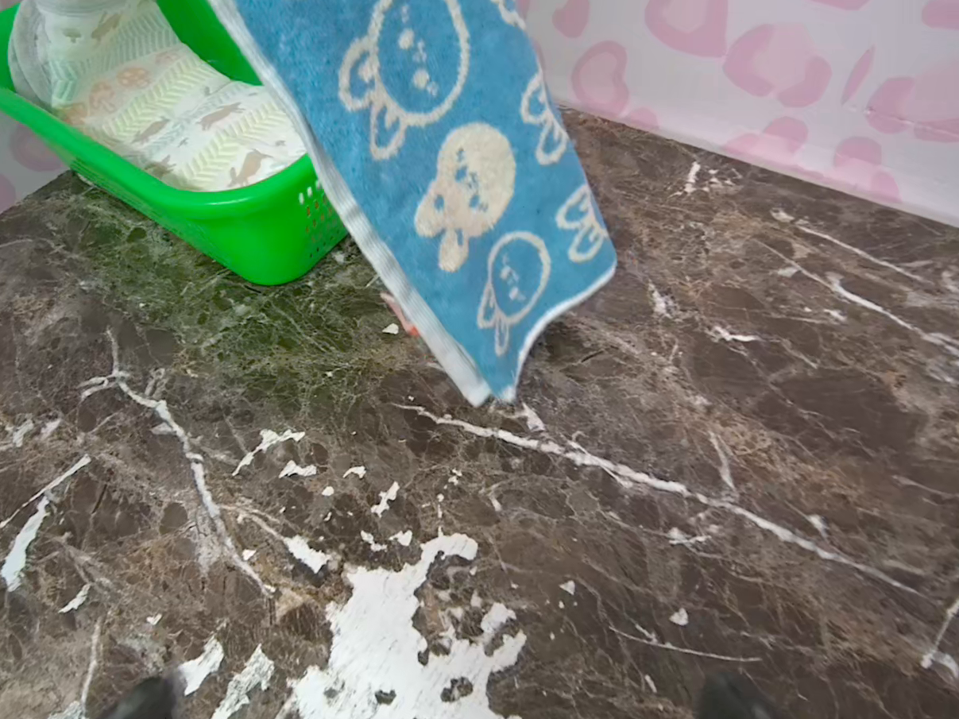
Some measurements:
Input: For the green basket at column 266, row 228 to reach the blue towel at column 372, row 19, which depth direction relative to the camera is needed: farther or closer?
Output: closer
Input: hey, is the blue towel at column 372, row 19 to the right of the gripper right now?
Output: no
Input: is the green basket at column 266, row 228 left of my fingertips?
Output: yes
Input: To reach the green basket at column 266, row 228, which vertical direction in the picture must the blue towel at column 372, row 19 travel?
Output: down
